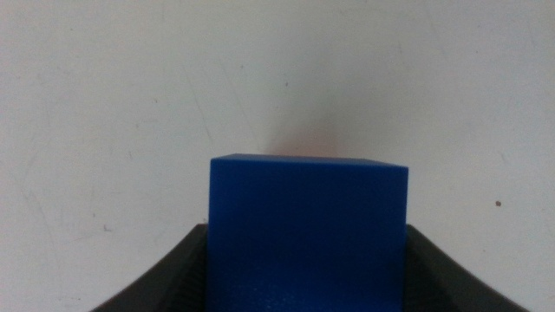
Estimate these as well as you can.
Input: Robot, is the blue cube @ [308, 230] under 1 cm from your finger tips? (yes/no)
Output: No
